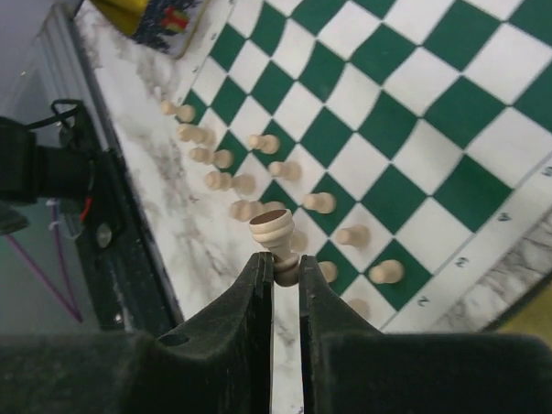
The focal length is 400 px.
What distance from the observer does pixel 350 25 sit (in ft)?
0.97

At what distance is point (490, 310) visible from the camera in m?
0.23

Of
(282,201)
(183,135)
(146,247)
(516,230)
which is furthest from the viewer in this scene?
(146,247)

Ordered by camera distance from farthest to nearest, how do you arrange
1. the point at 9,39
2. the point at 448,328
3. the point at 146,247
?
1. the point at 9,39
2. the point at 146,247
3. the point at 448,328

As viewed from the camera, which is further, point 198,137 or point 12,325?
point 12,325

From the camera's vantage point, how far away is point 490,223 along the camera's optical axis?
0.23 m

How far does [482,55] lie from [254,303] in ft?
0.75

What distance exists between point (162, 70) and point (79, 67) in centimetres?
18.9

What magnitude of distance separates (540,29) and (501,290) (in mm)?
154

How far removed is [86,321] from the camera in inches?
20.55

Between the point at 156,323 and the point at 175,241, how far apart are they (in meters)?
0.09

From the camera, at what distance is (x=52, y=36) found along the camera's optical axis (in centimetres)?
61.9

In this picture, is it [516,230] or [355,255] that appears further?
[355,255]

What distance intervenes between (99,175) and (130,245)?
10.4 centimetres

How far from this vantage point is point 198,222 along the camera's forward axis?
0.40 meters

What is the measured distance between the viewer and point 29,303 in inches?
24.74

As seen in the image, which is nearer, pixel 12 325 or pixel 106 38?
pixel 106 38

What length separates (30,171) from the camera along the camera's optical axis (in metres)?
0.44

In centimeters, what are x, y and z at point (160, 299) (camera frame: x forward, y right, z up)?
(42.9, -12.2, -9.9)

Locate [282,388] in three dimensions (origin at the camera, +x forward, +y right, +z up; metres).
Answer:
(0.050, 0.001, -0.023)

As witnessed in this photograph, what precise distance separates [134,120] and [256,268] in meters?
0.41

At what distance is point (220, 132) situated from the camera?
1.257 ft

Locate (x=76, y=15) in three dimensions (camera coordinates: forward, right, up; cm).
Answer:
(61.1, -29.7, 28.6)
